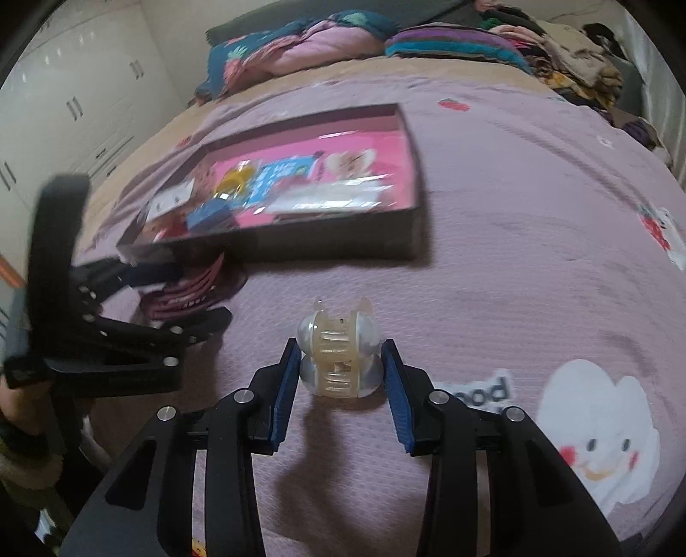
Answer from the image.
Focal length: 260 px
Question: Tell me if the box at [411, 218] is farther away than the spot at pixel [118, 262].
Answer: no

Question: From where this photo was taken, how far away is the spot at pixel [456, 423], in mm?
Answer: about 63 mm

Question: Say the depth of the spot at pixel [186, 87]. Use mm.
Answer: about 1794 mm

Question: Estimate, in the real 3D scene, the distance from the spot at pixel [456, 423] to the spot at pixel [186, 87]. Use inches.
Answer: about 123.4 in

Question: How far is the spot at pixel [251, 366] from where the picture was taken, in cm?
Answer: about 14.6 cm

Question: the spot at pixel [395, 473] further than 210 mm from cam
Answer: no

